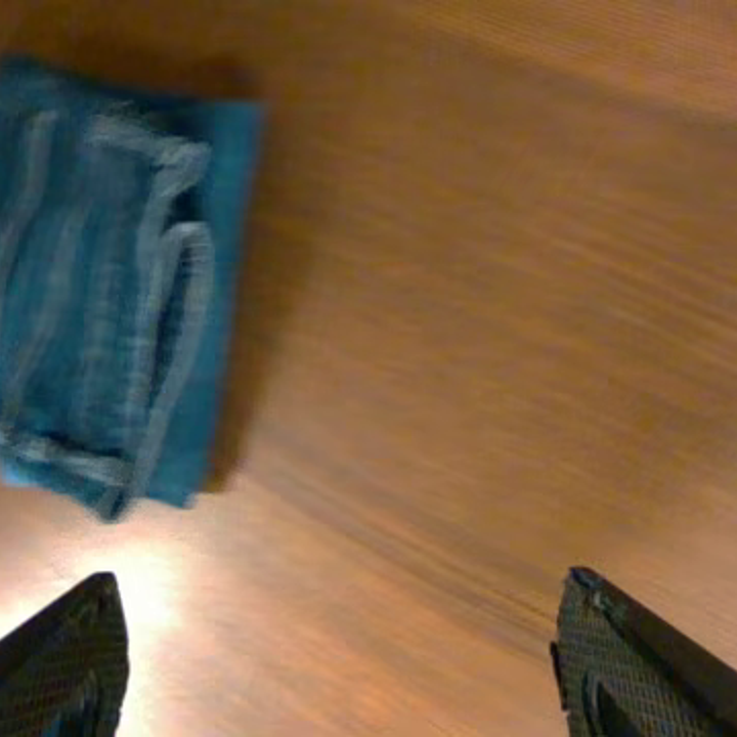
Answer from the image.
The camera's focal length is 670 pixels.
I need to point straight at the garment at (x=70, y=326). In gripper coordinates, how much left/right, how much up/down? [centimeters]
Left: 15.4 centimeters, then down: 6.8 centimeters.
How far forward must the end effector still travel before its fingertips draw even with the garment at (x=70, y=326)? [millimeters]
About 270 millimeters.
